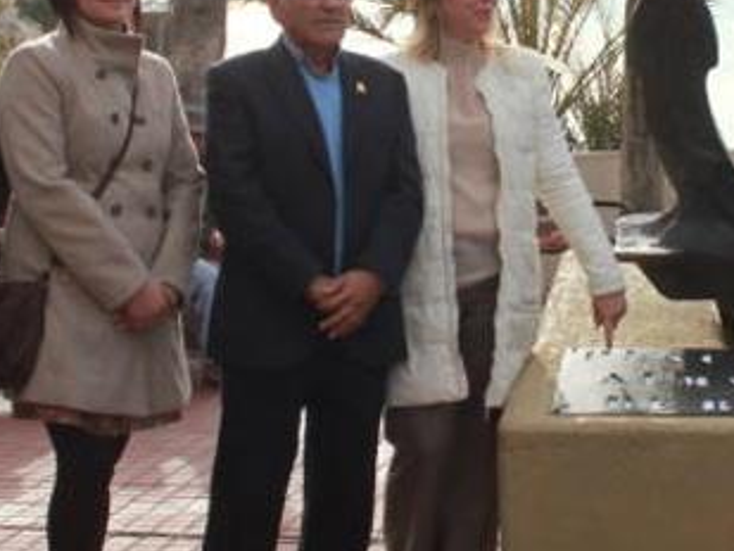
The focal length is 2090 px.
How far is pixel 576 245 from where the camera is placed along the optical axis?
4857 millimetres

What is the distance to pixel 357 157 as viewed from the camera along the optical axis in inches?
180

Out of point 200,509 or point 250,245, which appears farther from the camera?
point 200,509

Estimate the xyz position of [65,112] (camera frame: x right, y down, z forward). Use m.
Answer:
(-0.62, -0.34, 4.48)

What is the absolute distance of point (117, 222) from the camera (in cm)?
451

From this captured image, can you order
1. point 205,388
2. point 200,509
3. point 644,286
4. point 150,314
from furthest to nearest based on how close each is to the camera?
1. point 205,388
2. point 200,509
3. point 644,286
4. point 150,314

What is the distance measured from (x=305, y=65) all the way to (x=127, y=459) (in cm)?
373

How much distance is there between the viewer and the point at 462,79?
15.9ft

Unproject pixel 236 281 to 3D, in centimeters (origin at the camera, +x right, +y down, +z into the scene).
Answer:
(-28, 1, 453)

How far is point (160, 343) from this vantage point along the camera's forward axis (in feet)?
15.0

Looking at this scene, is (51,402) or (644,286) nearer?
(51,402)

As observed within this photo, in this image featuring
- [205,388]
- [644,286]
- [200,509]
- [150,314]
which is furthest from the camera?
[205,388]

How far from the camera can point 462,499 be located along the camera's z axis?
16.1 feet

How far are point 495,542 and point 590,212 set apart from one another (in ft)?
2.69

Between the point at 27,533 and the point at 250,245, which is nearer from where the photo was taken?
the point at 250,245

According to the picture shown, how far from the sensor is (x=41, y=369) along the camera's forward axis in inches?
176

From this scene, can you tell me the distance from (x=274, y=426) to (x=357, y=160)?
603mm

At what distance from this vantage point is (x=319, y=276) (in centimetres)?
446

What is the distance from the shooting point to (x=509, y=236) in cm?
479

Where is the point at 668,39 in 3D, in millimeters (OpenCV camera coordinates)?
(692, -546, 4781)

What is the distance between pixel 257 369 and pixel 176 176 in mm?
466

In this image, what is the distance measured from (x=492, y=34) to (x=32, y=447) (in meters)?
4.15

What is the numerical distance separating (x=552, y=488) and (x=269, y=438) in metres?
0.62
